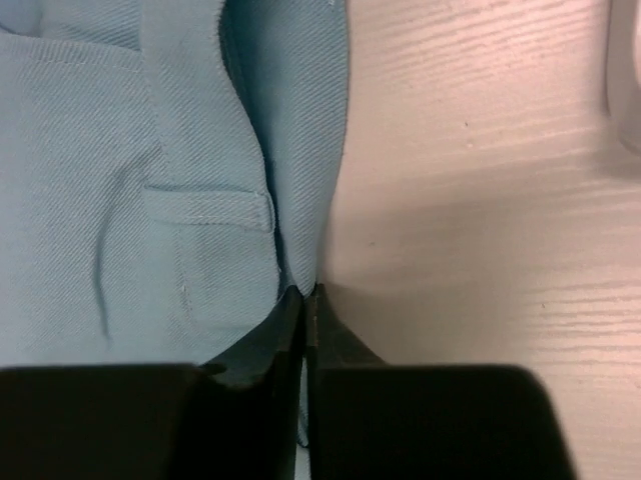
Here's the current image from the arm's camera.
[request] Work out how far point (54, 61) is from the camera's viewpoint. In inches, please. Round it.
[reply] 6 in
[request] What is the depth value of point (575, 378)? In inches, please. Round it.
[reply] 5 in
[request] What's the range from the camera to point (377, 322)? In inches, please. Round it.
[reply] 6 in
[request] please estimate depth for the waistband at (300, 199)
In inches, please. Round it.
[reply] 5 in
[request] Depth of point (392, 32) from the viewer? In inches, please. Round it.
[reply] 5 in
[request] Distance from the waistband at (300, 199) to point (54, 61)? In inches, please. Round it.
[reply] 4 in
[request] I need to know which of point (515, 109) and point (46, 245) is farther from the camera.
[reply] Point (46, 245)
[request] what depth is point (21, 30) at
In inches, please. Round it.
[reply] 6 in
